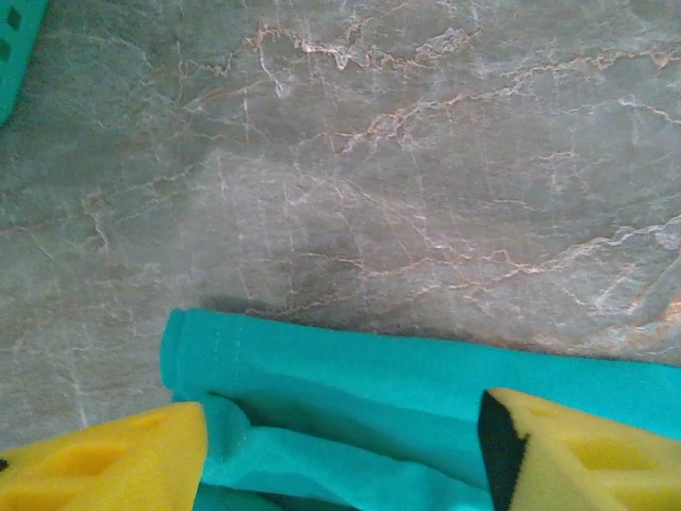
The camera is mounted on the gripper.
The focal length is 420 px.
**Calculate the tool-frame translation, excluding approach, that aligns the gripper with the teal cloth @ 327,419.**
0.4 centimeters left; 3.6 centimeters down

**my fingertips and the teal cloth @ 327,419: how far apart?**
About 4.7 centimeters

